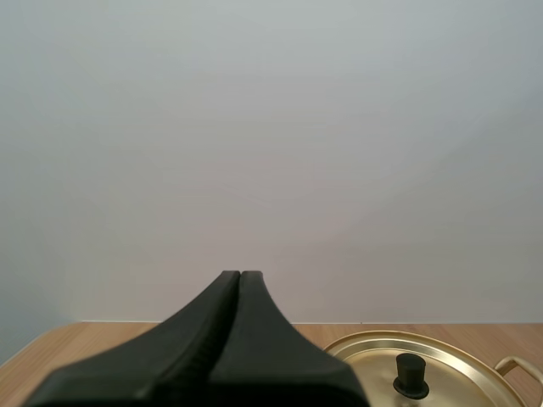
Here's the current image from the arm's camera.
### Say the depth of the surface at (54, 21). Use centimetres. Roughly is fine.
Roughly 40 centimetres from the viewpoint.

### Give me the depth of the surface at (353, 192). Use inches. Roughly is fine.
Approximately 18 inches.

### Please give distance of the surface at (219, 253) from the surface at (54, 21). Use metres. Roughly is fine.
Close to 0.36 metres.

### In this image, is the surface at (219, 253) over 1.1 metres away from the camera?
no

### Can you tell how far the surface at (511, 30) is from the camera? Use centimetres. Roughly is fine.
I'd estimate 41 centimetres.

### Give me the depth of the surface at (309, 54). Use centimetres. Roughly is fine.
I'd say 41 centimetres.

